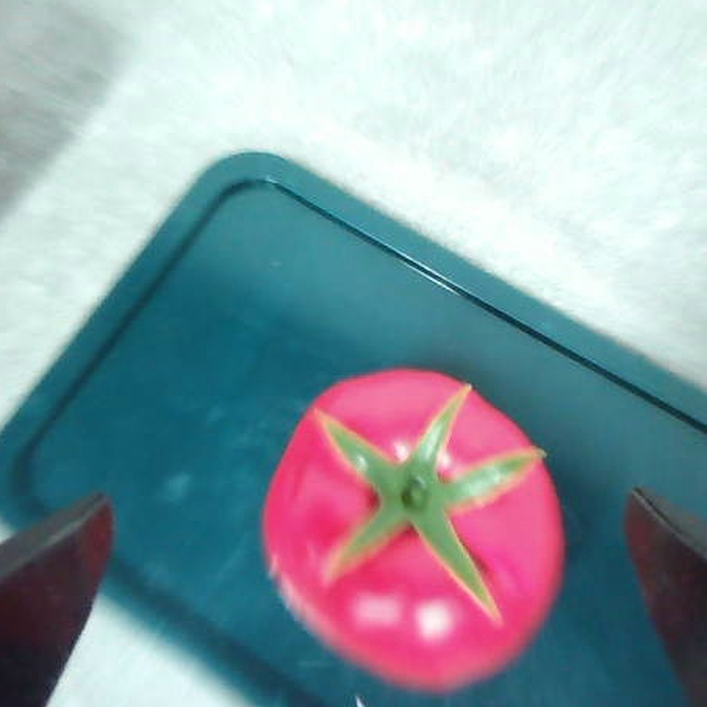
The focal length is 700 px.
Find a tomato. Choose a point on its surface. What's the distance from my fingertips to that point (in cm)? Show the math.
Where the fingertips would meet: pixel (374, 513), depth ≈ 12.3 cm
Tomato: pixel (413, 540), depth ≈ 16.2 cm
Ahead = object depth − fingertip depth = 16.2 − 12.3 = 3.9 cm
Right of the fingertips ≈ 0.9 cm
Down from the fingertips ≈ 1.6 cm
Straight-line distance = √(ahead² + right² + down²) = √(3.9² + 0.9² + 1.6²) = 4.3 cm
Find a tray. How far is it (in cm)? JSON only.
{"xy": [254, 302], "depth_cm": 25.1}
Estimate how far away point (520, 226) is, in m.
0.257
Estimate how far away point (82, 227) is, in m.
0.266
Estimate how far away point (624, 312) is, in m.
0.246
